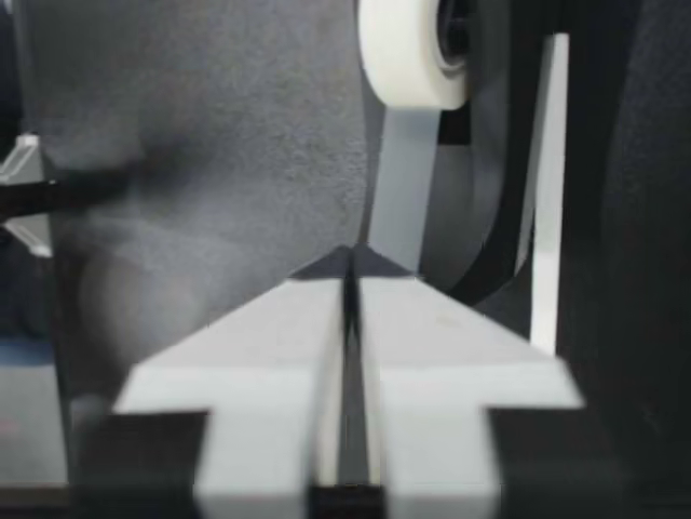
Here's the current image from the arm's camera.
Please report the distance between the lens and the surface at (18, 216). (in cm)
40.5

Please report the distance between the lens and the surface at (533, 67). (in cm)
22.6

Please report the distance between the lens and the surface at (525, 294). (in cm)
26.3

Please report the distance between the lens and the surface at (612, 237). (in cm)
24.2

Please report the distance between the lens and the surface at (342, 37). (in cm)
29.1

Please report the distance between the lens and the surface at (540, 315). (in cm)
26.1

